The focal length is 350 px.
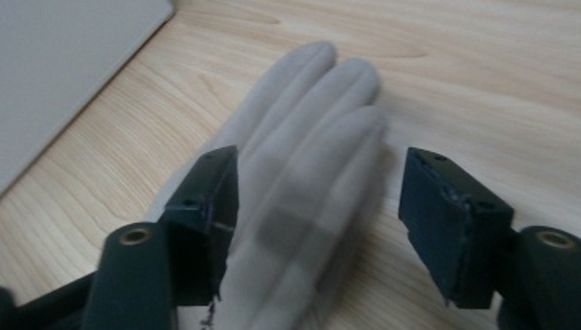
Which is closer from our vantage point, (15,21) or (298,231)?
(298,231)

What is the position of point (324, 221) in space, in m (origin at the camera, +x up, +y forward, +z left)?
(-0.019, 0.116, -0.011)

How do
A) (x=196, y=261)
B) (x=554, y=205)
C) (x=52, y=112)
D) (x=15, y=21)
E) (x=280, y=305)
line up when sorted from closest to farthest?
(x=196, y=261), (x=280, y=305), (x=554, y=205), (x=15, y=21), (x=52, y=112)

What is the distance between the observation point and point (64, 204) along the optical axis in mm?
209

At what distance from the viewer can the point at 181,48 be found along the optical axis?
247 millimetres

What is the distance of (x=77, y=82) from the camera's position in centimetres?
23.6

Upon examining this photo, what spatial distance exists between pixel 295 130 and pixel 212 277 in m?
0.086

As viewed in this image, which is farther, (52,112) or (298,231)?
(52,112)

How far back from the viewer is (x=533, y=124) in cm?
14.6

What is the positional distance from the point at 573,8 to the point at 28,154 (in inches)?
12.86

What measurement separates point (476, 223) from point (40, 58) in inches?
10.01

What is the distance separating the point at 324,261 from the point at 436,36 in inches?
5.48

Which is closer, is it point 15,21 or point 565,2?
point 565,2

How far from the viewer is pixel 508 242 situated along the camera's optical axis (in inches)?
2.81

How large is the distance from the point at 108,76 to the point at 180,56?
57 mm

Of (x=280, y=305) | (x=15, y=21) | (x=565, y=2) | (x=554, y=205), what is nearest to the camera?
(x=280, y=305)

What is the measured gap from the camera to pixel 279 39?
0.220 metres

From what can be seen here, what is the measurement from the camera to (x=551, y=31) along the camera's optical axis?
16.4cm

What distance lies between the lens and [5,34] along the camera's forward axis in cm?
19.5

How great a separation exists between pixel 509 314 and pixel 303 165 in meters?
0.075

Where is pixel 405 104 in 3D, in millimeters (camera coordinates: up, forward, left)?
(29, 169, -56)

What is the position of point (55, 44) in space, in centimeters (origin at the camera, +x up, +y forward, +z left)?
(7.7, 21.7, 15.0)

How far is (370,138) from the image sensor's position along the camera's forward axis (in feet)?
0.442
